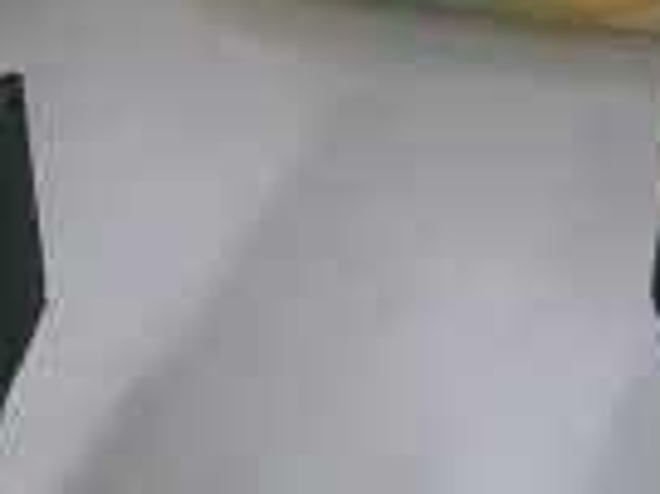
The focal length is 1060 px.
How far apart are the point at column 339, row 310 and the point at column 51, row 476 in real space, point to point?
Roughly 1.8 inches.

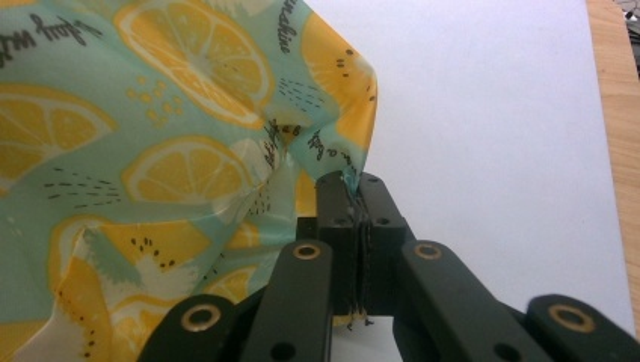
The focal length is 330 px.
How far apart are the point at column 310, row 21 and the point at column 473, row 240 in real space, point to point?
Roughly 4.6 inches.

